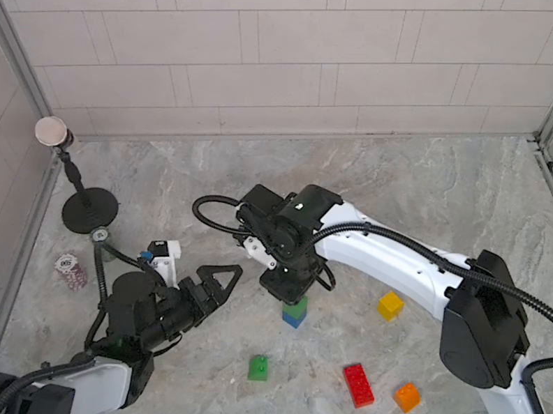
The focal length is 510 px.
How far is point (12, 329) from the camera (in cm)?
90.4
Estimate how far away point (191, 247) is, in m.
1.02
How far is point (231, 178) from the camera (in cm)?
113.6
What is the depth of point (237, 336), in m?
0.90
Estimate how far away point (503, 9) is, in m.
1.00
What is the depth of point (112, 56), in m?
1.08
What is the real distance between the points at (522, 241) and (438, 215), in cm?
16.9
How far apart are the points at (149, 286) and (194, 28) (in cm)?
56.2
